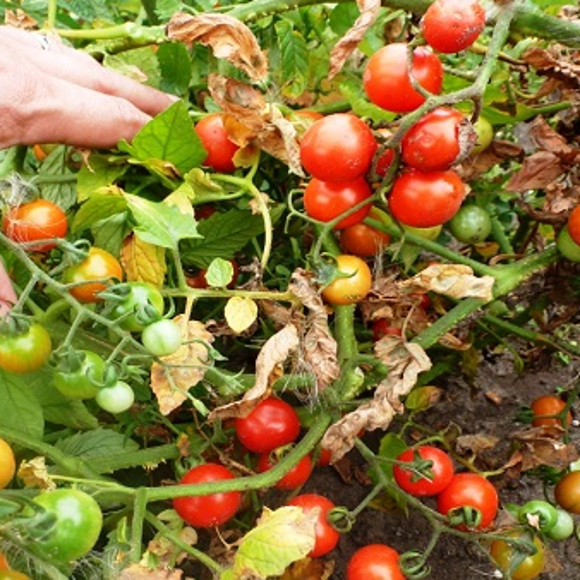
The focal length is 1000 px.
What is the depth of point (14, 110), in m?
0.39
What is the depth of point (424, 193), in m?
0.36
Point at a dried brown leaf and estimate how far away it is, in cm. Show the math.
Location: (222, 40)
Opposite edges: (172, 16), (266, 62)
Size in pixels = sqrt((266 - 172)^2 + (62 - 16)^2) = 105 px
Real size: about 4.0 cm
Distance = focal length * real size / size in pixels = 1000 * 4.0 / 105 = 38.1 cm
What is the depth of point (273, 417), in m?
0.40
